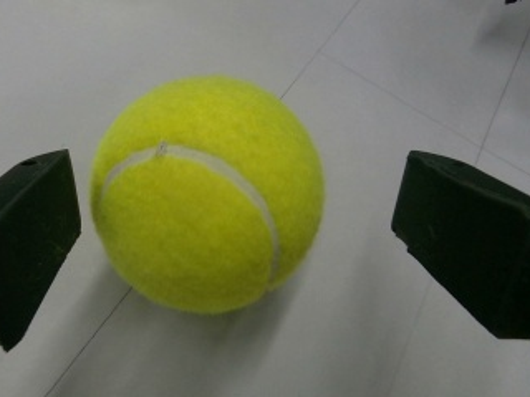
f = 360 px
Question: Would the tennis ball make it through a 4 in-wide passage?
Answer: yes

Question: Depth reading at the tennis ball, in inches? Number only.
Answer: 3.0

